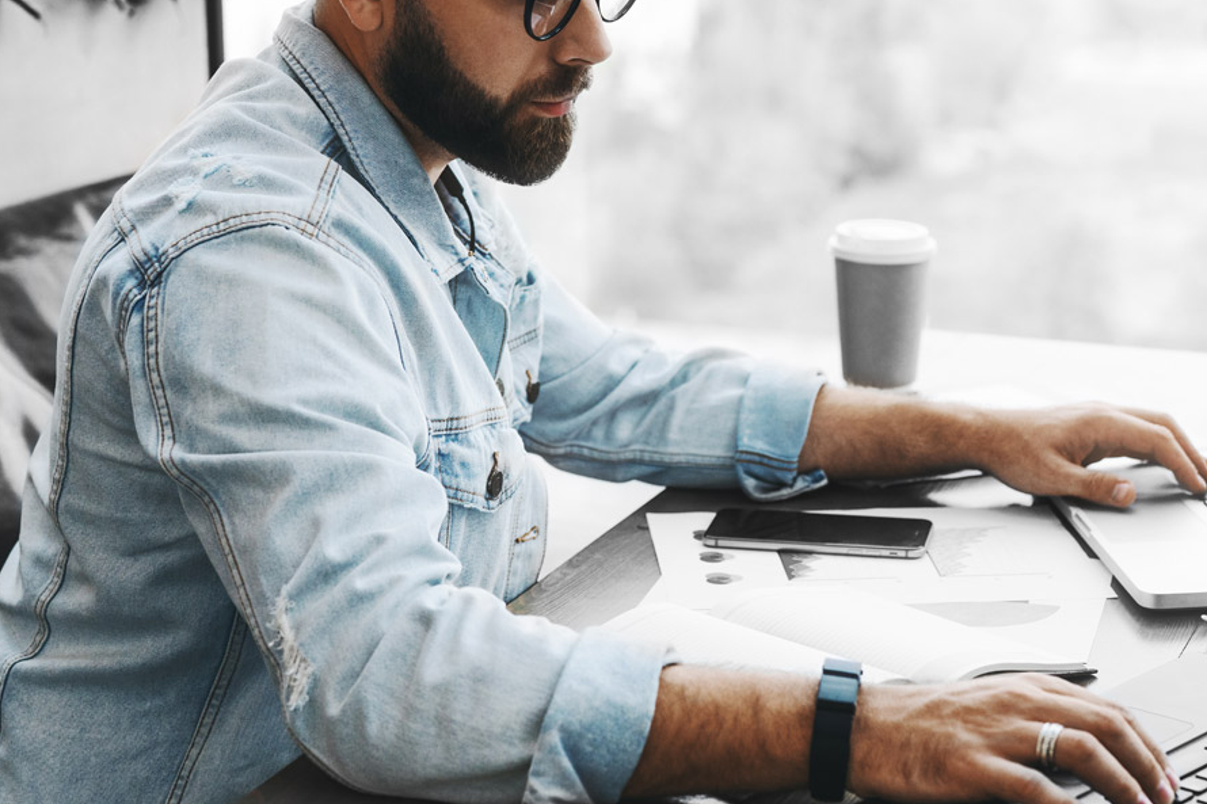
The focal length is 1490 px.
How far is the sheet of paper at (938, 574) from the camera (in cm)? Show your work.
Edges: (658, 565), (1095, 559)
Physical size across the line of sight ≈ 31.1 cm
Apparent size = sqrt((1095 - 658)^2 + (565 - 559)^2) = 437 px
Depth = focal length * physical size / apparent size = 1490 * 31.1 / 437 = 106.0 cm
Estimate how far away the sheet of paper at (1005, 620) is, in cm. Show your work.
Edges: (913, 606), (1105, 606)
Physical size across the line of sight ≈ 12.5 cm
Apparent size = 1105 - 913 = 192 px
Depth = focal length * physical size / apparent size = 1490 * 12.5 / 192 = 97.0 cm
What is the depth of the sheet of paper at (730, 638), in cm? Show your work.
Edges: (641, 605), (883, 683)
Physical size across the line of sight ≈ 15.3 cm
Apparent size = sqrt((883 - 641)^2 + (683 - 605)^2) = 254 px
Depth = focal length * physical size / apparent size = 1490 * 15.3 / 254 = 89.8 cm
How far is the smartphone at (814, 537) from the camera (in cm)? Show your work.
Edges: (708, 526), (928, 540)
Physical size across the line of sight ≈ 16.5 cm
Apparent size = sqrt((928 - 708)^2 + (540 - 526)^2) = 220 px
Depth = focal length * physical size / apparent size = 1490 * 16.5 / 220 = 111.8 cm
